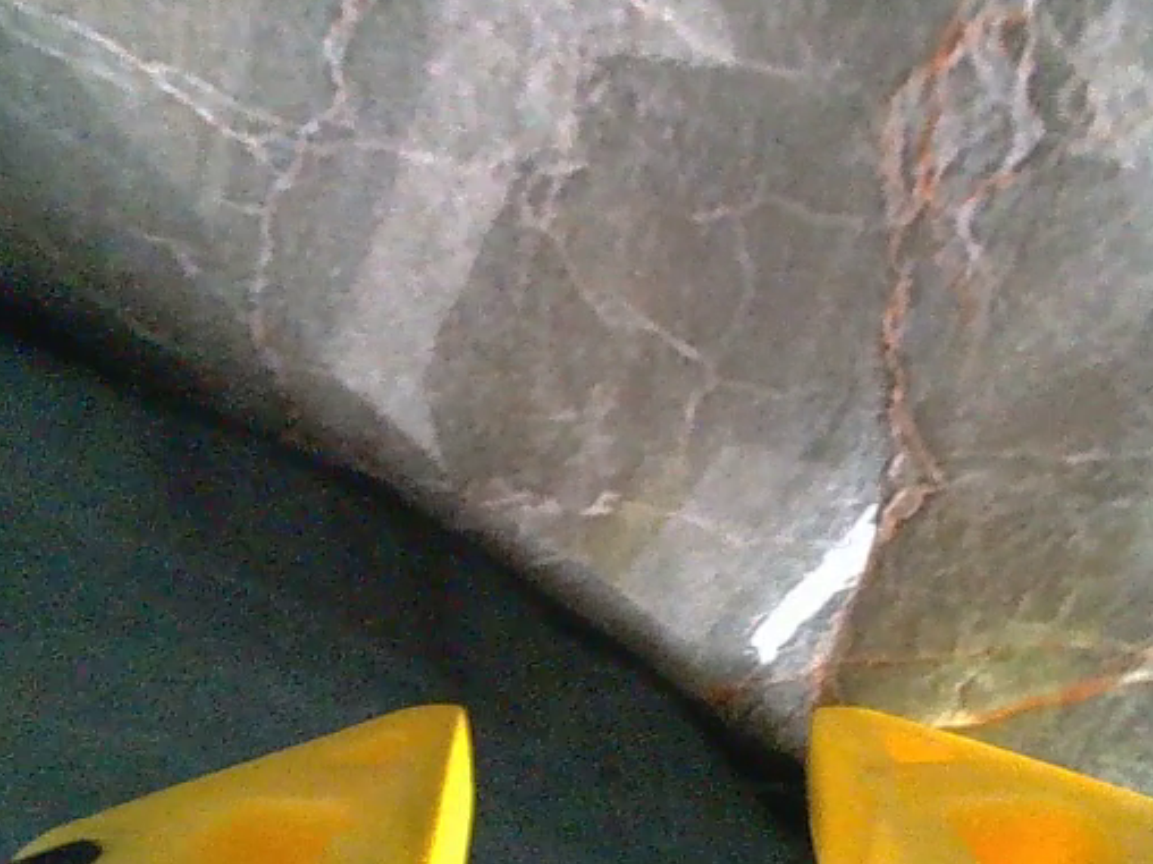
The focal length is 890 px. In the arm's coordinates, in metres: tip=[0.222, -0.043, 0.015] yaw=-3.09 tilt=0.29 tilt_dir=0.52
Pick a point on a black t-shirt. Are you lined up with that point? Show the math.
Black t-shirt: pixel (132, 602)
Going straight down, the gripper lands at: (643, 745)
Offset right in the picture ≈ -0.045 m
Offset up in the picture ≈ 0.021 m
Picture right, in the arm's axes = (cos(yaw), sin(yaw)) = (cos(-3.09), sin(-3.09)) = (-0.999, -0.052)
Picture up, in the arm's axes = (-sin(yaw), cos(yaw)) = (0.052, -0.999)
Move = offset right × picture right + offset up × picture up = -0.045 × (-0.999, -0.052) + 0.021 × (0.052, -0.999) = (0.046, -0.019) m
Goal = tip + move = (0.222, -0.043) + (0.046, -0.019) = (0.268, -0.062) m
Length of the move = √(0.046² + (-0.019)²) = 0.050 m
Lined up (within 0.02 m)? 0.050 ≥ 0.02, so no
